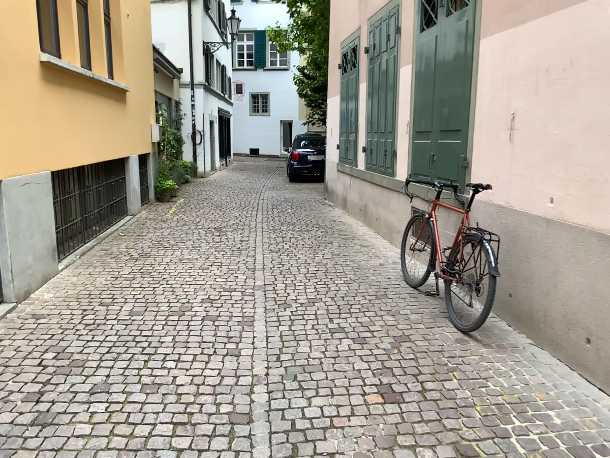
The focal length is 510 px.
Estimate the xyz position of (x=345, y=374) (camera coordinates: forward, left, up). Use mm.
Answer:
(3119, -281, -894)

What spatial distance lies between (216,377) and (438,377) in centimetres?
134

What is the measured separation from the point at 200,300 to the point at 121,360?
123 centimetres

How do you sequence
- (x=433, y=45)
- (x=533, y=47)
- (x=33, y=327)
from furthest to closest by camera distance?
(x=433, y=45), (x=33, y=327), (x=533, y=47)

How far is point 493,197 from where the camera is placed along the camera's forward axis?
13.2 feet

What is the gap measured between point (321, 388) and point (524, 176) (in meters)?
2.04

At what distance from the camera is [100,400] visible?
275 cm

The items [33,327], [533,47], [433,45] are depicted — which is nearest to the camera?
[533,47]

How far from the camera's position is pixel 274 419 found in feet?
8.66

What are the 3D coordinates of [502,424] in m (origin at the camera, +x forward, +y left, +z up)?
(2.55, -1.02, -0.98)

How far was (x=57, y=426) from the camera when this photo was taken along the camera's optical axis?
8.18 ft

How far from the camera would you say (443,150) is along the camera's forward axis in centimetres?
490

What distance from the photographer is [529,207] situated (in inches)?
138

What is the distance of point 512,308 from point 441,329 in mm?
548

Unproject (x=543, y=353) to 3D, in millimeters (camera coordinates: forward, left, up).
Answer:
(3344, -1607, -817)

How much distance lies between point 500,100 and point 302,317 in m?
2.28

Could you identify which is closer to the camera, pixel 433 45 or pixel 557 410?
pixel 557 410

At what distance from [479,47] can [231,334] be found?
3.05 m

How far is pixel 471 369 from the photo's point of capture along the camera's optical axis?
3131mm

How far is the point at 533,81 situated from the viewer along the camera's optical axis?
344 cm

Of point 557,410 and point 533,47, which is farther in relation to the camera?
point 533,47

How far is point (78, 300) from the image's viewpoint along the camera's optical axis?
4328 mm
